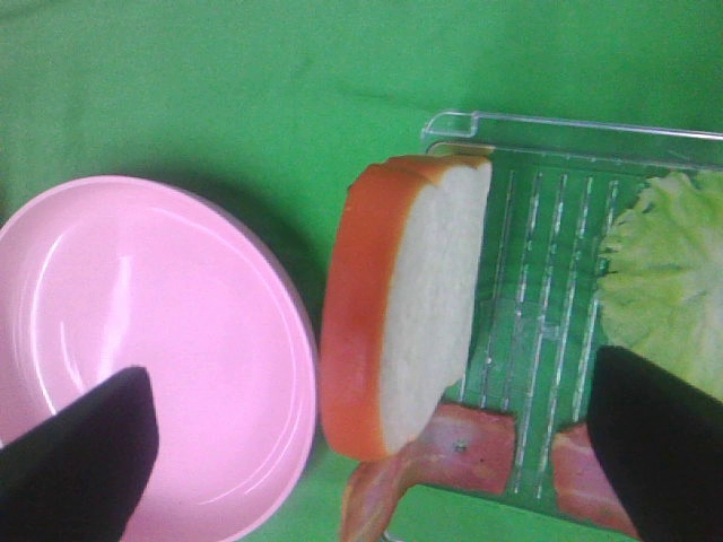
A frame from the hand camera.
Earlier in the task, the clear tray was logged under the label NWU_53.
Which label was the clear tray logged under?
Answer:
The clear tray was logged under the label NWU_53.
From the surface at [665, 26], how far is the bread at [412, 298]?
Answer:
Around 177 mm
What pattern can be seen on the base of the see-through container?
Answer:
It has rows of raised parallel ridges.
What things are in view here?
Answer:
There is a pink bowl, a slice of bread, a clear tray, bacon-like strips, a leafy lettuce-like piece, a green cloth and two dark gripper fingers.
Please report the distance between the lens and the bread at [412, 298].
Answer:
Around 168 mm
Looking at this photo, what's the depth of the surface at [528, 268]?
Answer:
Around 271 mm
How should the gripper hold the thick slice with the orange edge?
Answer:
Gently, by its two opposite sides.
